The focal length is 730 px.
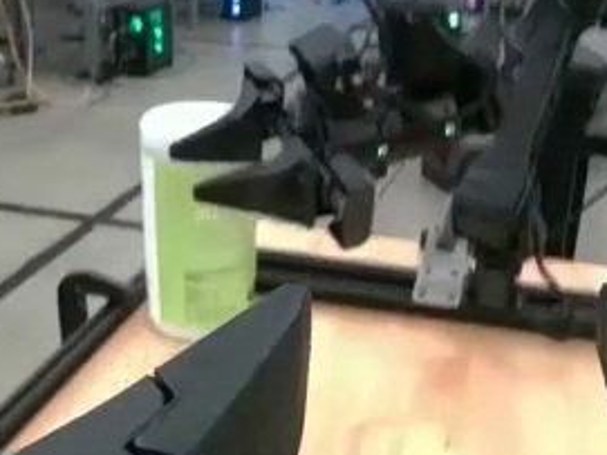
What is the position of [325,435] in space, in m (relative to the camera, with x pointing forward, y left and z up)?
(0.605, -0.020, -0.169)

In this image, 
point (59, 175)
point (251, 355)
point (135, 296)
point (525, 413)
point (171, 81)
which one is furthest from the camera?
point (171, 81)

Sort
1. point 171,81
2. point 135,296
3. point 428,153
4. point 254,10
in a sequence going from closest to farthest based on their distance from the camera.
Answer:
point 428,153 → point 135,296 → point 171,81 → point 254,10

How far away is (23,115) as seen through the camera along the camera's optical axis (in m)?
4.12

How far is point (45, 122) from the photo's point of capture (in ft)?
13.16

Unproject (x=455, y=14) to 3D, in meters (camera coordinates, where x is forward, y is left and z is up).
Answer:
(0.493, -0.107, 0.149)

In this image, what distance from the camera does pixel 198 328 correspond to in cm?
71.6

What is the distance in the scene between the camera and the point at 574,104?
3.803 feet

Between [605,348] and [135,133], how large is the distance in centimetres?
395.4

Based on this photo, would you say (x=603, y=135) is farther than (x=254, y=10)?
No

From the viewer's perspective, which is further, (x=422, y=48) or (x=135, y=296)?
(x=135, y=296)

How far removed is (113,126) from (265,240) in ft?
10.84

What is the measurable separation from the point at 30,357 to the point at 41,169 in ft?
4.83

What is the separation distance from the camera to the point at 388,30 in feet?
1.61

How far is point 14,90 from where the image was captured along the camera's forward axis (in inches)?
174.90

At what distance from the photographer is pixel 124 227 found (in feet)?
9.57

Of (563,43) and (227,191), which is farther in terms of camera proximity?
(563,43)

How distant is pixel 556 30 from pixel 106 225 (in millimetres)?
2493

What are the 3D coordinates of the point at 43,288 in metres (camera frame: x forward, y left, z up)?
(2.499, 0.841, -0.193)

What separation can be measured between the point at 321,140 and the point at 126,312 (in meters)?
0.35

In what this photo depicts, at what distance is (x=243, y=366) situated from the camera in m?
0.08

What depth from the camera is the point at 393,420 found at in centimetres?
62.1

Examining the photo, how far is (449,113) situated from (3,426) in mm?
418
